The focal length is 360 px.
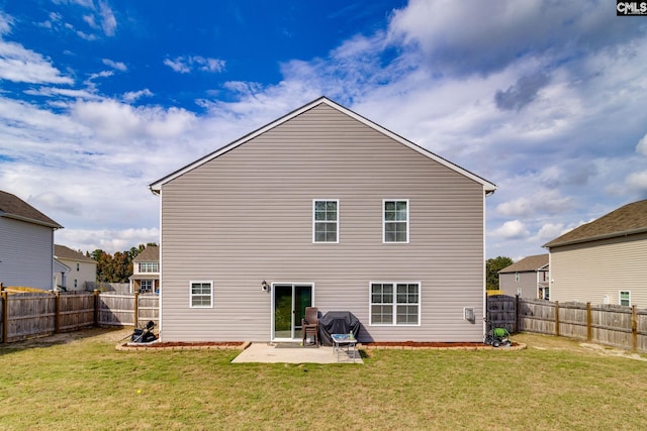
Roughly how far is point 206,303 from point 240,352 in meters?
2.32

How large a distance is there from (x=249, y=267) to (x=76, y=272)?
128 ft

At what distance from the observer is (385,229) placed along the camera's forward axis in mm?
12125

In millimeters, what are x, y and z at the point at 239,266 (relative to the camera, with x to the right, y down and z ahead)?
(-2817, 1721, 11953)

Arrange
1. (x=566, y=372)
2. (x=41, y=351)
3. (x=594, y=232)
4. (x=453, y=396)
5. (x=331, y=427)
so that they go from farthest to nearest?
(x=594, y=232) → (x=41, y=351) → (x=566, y=372) → (x=453, y=396) → (x=331, y=427)

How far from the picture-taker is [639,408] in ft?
21.6

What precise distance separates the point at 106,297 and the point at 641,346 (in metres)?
20.1

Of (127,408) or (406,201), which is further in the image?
(406,201)

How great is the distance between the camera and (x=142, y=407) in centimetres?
634

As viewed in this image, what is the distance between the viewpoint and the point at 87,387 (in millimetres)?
7402

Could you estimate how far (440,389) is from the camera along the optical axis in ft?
24.4

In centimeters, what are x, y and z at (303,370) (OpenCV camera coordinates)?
(-48, 376, 866)

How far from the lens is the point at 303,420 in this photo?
5.86 m

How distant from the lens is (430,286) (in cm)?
1195

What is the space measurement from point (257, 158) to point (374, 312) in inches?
256

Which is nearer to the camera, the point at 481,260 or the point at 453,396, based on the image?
the point at 453,396

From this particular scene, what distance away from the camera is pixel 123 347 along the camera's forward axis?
1091 centimetres

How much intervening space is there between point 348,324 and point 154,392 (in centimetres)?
590

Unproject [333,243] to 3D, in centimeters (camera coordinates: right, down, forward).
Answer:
(32, 95, 1203)

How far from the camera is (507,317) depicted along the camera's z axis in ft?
50.2

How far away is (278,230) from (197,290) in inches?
131

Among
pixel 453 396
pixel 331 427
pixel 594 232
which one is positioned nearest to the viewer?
pixel 331 427

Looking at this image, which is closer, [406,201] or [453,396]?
[453,396]
